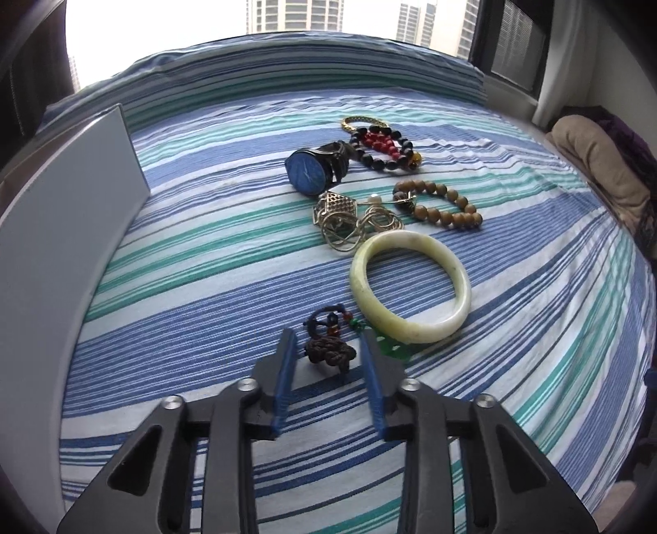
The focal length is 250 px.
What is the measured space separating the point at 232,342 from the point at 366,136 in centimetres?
25.2

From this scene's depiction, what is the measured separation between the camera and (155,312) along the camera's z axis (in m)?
0.129

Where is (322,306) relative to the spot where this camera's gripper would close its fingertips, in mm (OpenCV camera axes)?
(-2, -16, 10)

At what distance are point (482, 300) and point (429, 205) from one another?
0.096m

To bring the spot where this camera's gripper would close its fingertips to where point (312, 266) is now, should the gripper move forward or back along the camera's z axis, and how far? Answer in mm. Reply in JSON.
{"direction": "forward", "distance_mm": 26}

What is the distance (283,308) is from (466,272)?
11.8cm

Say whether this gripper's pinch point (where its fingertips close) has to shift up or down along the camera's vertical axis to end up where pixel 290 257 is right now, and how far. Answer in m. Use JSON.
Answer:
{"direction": "up", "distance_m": 0.044}

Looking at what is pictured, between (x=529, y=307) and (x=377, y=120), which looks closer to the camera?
(x=529, y=307)

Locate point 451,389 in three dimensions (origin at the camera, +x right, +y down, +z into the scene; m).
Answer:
(0.067, 0.063, 0.114)

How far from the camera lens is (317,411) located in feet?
0.350

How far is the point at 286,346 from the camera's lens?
102 mm

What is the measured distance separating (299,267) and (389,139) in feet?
0.625

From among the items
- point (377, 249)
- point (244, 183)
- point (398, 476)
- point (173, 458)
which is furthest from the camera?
point (244, 183)

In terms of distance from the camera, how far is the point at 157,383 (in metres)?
0.105

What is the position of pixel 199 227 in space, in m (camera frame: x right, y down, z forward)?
(-0.095, -0.033, 0.172)

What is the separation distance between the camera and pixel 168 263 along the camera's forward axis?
0.497 ft

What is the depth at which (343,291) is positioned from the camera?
0.483 ft

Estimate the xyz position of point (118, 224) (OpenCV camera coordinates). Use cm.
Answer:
(-17.2, -4.0, 15.6)

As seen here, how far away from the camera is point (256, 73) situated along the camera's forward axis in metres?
0.360

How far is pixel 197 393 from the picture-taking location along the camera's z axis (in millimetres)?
106

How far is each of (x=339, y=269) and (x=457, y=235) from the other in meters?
0.103

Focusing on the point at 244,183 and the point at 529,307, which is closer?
the point at 529,307

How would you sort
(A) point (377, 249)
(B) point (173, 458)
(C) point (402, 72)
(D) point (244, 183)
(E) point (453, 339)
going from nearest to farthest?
(B) point (173, 458) < (E) point (453, 339) < (A) point (377, 249) < (D) point (244, 183) < (C) point (402, 72)

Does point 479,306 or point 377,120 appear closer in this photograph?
point 479,306

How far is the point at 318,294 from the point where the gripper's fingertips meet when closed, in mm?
26

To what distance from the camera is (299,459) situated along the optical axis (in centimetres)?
9.2

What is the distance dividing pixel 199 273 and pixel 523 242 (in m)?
0.272
